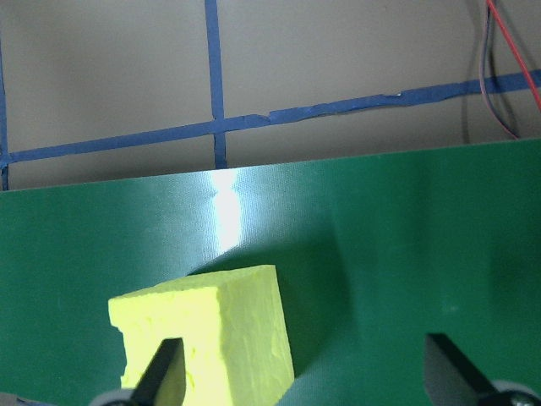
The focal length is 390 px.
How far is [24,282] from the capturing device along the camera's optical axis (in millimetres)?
281

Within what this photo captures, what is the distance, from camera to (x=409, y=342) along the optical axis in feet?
0.604

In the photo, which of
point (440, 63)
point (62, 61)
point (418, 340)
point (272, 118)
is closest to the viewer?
point (418, 340)

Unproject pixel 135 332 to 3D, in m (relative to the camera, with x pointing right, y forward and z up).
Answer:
(-0.064, 0.180, -0.060)

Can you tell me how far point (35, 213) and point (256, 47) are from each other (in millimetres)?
196

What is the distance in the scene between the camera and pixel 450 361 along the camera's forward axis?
124mm

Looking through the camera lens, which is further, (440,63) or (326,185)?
(440,63)

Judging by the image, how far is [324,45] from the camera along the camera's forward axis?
0.868ft

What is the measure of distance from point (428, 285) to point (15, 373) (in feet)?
0.963

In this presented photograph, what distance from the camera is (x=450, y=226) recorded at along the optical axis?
17.6 cm

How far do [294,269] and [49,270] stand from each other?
18.0 centimetres

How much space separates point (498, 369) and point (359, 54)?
195 millimetres

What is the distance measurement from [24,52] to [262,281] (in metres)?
0.349

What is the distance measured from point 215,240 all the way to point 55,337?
0.146 metres

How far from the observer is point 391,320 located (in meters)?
0.187

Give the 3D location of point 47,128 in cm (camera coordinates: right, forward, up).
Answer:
(-21.2, 36.6, 7.0)

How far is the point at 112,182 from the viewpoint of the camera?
24.7cm

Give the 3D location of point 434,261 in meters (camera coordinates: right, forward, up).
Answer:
(0.074, 0.179, -0.027)

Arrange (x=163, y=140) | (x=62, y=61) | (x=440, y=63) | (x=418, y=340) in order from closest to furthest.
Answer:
(x=418, y=340)
(x=440, y=63)
(x=163, y=140)
(x=62, y=61)

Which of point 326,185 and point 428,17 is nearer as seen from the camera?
point 326,185

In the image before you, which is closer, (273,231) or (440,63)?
(273,231)

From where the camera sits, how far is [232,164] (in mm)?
294

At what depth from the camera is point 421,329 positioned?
18.2cm
